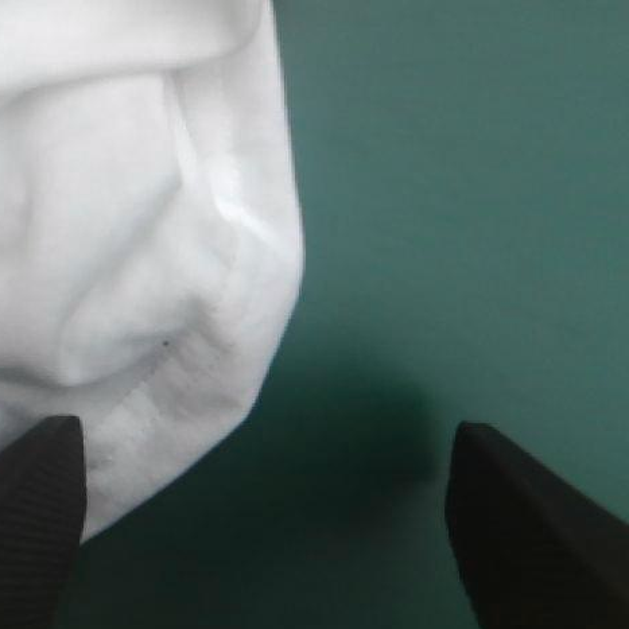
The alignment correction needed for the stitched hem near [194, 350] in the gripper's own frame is 0.01m to the left and 0.02m up.
